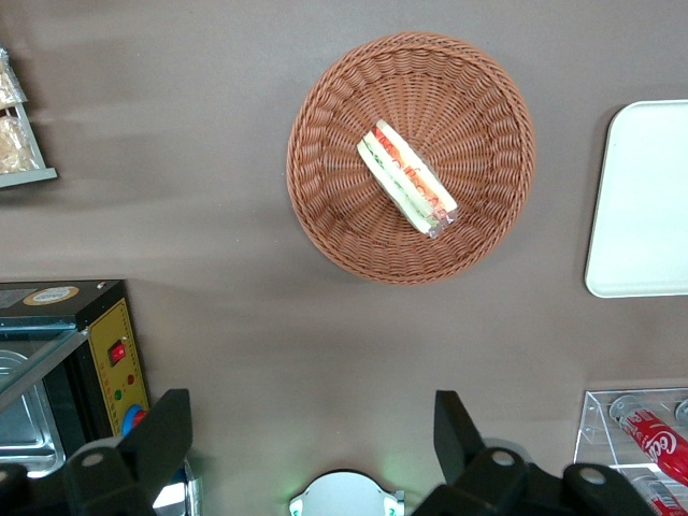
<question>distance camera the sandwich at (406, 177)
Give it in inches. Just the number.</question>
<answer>18.2</answer>
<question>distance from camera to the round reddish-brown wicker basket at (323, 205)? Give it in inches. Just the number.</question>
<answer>21.3</answer>
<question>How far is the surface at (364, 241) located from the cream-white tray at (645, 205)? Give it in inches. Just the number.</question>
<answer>15.2</answer>
